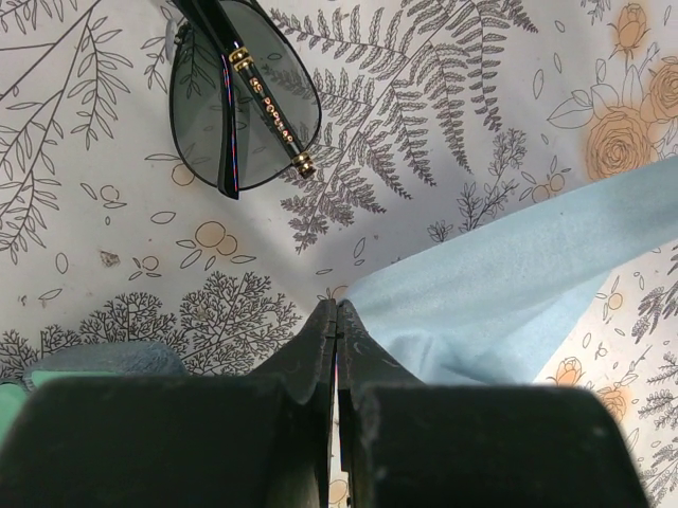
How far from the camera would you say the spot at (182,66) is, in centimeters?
14.6 centimeters
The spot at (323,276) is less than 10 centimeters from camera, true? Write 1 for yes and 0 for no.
0
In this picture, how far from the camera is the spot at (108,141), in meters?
0.144 meters
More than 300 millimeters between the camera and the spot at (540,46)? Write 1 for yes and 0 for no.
0
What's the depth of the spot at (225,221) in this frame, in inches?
6.3 inches
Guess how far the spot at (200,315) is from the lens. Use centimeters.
16.3 centimeters
